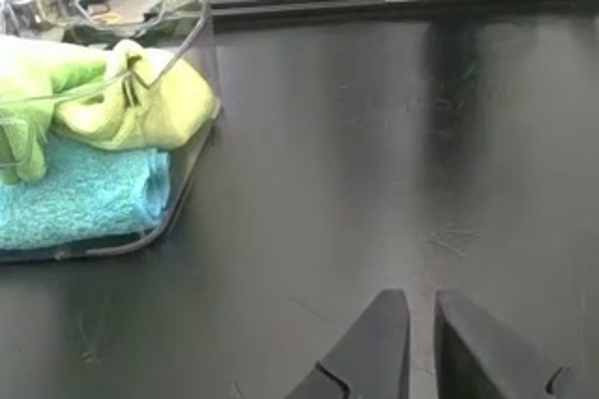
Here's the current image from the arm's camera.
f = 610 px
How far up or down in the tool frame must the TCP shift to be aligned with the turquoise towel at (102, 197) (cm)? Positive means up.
-6.1
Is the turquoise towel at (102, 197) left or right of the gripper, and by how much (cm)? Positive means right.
-17.3
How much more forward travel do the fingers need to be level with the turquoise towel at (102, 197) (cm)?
25.5
